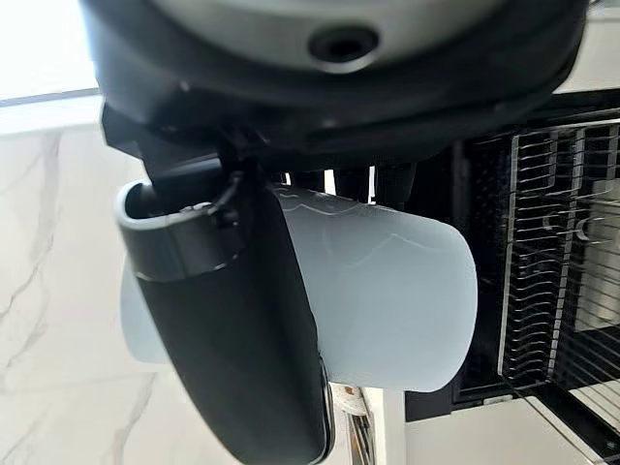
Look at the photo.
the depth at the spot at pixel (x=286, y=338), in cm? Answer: 6.6 cm
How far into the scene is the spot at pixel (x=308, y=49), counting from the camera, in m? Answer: 0.042 m
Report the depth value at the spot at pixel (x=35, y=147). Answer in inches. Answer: 30.7 in
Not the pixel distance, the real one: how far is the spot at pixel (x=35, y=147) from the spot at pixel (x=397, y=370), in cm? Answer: 106.9 cm
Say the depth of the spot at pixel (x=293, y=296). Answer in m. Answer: 0.070 m
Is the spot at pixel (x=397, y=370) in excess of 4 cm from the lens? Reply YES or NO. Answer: YES
